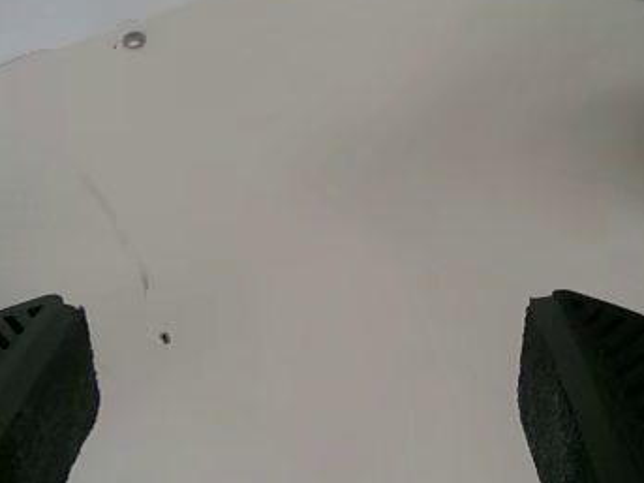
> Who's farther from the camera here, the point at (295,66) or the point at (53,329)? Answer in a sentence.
Of the point at (295,66) and the point at (53,329), the more remote from the camera is the point at (295,66).
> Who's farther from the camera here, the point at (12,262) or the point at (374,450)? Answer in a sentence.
Of the point at (12,262) and the point at (374,450), the more remote from the camera is the point at (12,262).
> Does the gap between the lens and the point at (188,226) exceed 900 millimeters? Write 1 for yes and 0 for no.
0
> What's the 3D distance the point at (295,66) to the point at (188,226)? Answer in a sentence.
The distance of the point at (295,66) from the point at (188,226) is about 124 millimeters.
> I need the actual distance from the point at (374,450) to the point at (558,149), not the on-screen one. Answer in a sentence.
The distance of the point at (374,450) from the point at (558,149) is about 202 millimeters.
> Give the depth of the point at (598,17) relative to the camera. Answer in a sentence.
The photo places the point at (598,17) at a depth of 461 millimeters.
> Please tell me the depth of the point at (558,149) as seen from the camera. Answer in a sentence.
In this image, the depth of the point at (558,149) is roughly 422 millimeters.
